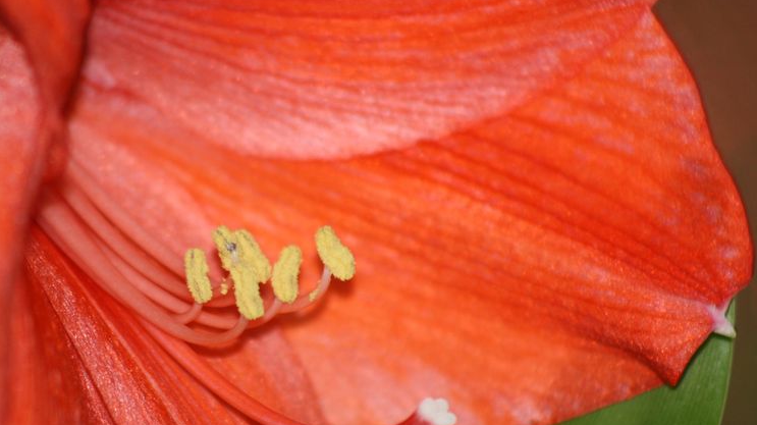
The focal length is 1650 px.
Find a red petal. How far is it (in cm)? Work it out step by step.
Location: (483, 246)
Endpoints: (101, 184), (748, 256)
Size in the image = √((748 − 101)² + (256 − 184)²) = 651 px
Real size ≈ 9.9 cm
Distance from the camera = focal length × real size ÷ size in the image = 1650 × 9.9 ÷ 651 = 25.1 cm
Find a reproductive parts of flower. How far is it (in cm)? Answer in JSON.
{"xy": [210, 300], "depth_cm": 24.1}
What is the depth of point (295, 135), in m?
0.252
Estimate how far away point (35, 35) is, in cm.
17.8
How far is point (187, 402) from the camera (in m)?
0.238
